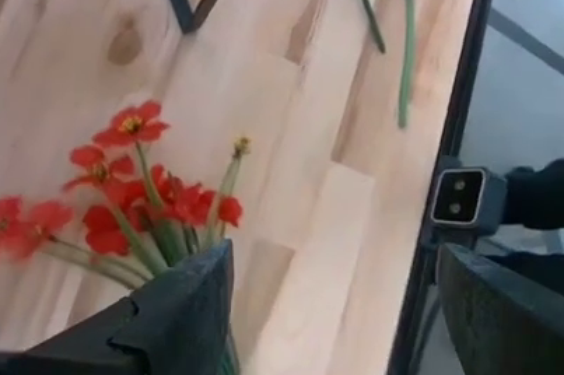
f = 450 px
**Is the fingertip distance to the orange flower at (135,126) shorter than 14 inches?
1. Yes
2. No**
1

